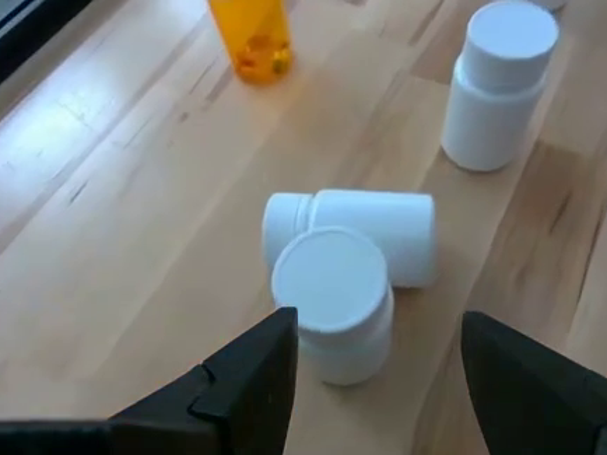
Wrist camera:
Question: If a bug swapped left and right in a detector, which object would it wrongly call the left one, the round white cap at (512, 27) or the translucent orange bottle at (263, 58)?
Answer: The round white cap

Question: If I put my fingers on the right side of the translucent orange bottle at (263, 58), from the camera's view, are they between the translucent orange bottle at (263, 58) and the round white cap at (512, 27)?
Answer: Yes

